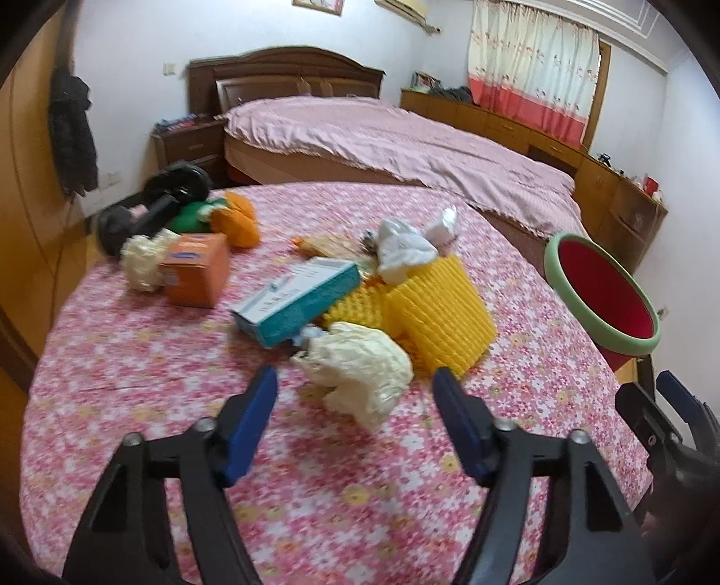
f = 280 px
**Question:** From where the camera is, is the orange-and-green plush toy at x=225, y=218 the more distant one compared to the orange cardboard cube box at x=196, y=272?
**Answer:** yep

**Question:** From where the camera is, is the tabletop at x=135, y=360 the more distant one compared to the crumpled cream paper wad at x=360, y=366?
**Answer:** yep

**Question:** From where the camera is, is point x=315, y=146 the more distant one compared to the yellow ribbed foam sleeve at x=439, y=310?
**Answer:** yep

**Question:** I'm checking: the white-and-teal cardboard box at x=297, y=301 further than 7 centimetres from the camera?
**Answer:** yep

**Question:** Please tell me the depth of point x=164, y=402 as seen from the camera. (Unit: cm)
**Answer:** Approximately 14 centimetres.

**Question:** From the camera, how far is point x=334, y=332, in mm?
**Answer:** Around 132 millimetres.

